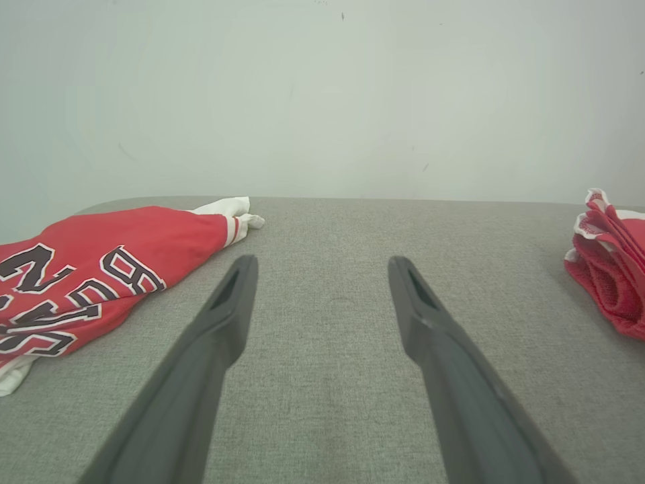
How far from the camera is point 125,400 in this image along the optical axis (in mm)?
192

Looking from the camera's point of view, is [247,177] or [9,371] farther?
[247,177]

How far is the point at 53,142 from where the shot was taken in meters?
0.592

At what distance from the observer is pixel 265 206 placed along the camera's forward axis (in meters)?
0.443

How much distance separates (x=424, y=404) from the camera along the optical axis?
0.199 meters

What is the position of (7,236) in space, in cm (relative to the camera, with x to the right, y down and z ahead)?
(-69.7, -1.4, 66.9)

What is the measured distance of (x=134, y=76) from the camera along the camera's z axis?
554 millimetres

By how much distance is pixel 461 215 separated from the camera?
43.7cm

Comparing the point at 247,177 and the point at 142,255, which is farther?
the point at 247,177

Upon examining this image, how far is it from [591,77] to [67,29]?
3.039 feet

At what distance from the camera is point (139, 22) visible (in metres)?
0.520

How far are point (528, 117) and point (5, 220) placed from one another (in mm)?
1096

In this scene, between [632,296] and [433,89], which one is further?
[433,89]

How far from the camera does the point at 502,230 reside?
1.293 feet

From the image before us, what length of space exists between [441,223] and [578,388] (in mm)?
232

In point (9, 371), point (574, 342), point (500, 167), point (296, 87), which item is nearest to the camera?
point (9, 371)

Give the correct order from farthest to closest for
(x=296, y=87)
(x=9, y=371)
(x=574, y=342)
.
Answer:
(x=296, y=87), (x=574, y=342), (x=9, y=371)

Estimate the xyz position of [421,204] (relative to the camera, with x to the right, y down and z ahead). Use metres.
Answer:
(0.143, -0.054, 0.474)

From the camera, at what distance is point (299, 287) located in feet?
0.927

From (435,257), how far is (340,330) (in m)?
0.143

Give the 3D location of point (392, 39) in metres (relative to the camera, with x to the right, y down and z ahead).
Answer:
(0.119, -0.343, 0.558)

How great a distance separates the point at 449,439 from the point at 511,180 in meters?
0.743

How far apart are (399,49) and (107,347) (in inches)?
23.80
